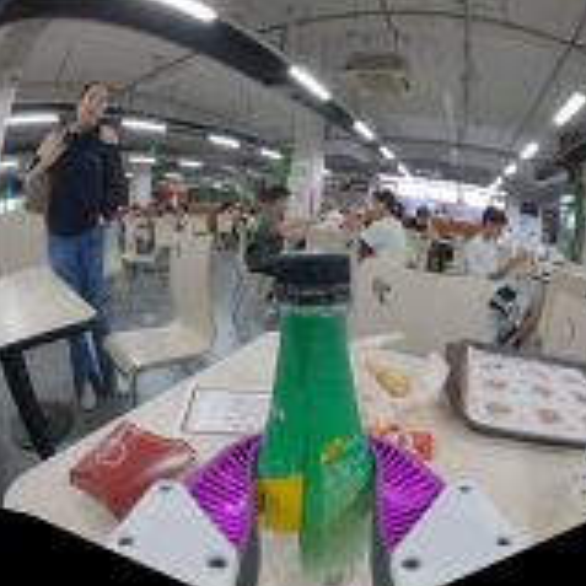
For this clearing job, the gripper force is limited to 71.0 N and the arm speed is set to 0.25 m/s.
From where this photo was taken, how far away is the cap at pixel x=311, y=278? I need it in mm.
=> Around 97mm
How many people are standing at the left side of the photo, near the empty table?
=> One person
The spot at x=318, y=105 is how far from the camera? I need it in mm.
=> Around 4505mm
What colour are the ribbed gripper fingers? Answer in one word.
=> Purple
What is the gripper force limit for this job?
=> The gripper force limit is 71.0 N.
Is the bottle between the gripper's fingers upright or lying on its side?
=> Upright
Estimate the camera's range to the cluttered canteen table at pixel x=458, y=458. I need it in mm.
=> Around 275mm
